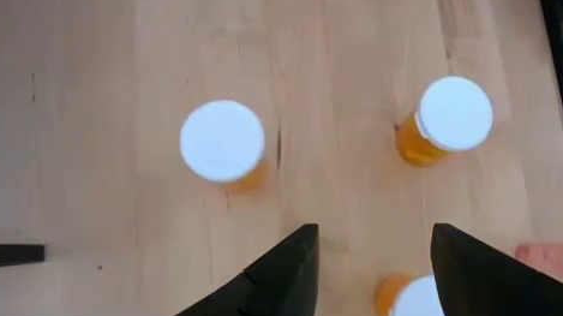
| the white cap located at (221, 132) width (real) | 4 centimetres |
